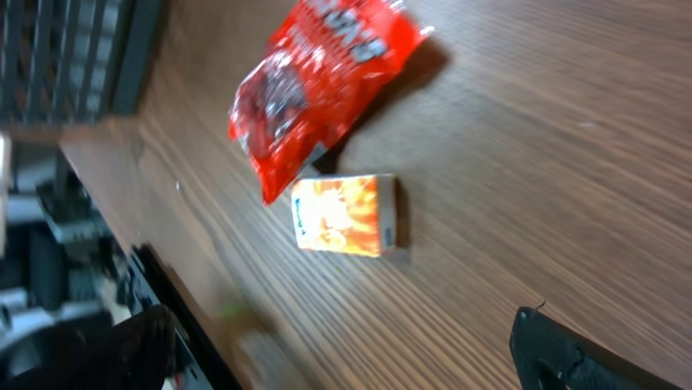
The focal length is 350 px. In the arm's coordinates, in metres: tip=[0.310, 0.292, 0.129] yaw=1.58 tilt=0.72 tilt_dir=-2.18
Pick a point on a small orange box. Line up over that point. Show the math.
Small orange box: at (344, 210)
Spot straight below the gripper: (479, 246)
Error right in the image: about -0.079 m
Error up in the image: about 0.019 m
Image right, in the arm's axes = (cos(yaw), sin(yaw)) = (cos(1.58), sin(1.58)) = (-0.009, 1.000)
Image up, in the arm's axes = (-sin(yaw), cos(yaw)) = (-1.000, -0.009)
Move = error right * image right + error up * image up = -0.079 * (-0.009, 1.000) + 0.019 * (-1.000, -0.009) = (-0.018, -0.079) m
Goal = tip + move = (0.310, 0.292) + (-0.018, -0.079) = (0.292, 0.213) m
Length of the move = sqrt((-0.018)^2 + (-0.079)^2) = 0.081 m
Lined up before the move (within 0.02 m)? 0.081 >= 0.02, so no
